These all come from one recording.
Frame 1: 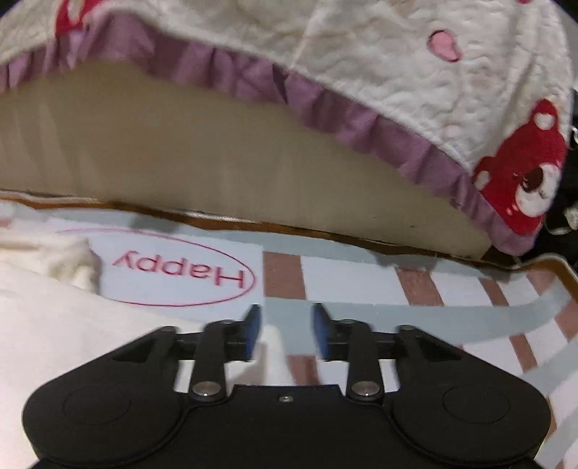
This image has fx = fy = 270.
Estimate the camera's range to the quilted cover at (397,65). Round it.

I'd estimate 21cm.

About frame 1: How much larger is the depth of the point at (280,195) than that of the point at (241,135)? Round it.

About 6cm.

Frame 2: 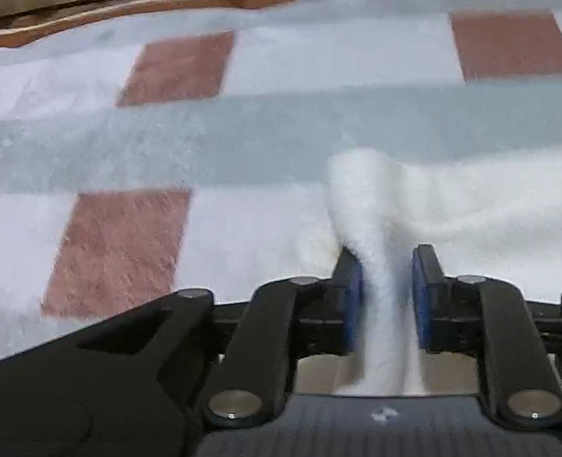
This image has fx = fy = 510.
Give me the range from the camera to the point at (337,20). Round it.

Its depth is about 32cm.

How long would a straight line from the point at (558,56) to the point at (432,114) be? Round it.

My estimate is 10cm.

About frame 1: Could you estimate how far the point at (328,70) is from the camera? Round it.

The point at (328,70) sits about 22cm away.

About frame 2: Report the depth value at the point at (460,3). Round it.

Its depth is about 31cm.

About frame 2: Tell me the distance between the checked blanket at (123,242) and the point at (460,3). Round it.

Roughly 26cm.

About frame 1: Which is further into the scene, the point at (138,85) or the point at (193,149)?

The point at (193,149) is further away.

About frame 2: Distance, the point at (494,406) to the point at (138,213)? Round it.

approx 22cm

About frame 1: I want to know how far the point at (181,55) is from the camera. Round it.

Around 19cm.

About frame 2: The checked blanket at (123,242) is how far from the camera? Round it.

Somewhere near 25cm.

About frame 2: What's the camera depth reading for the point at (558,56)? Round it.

26cm.

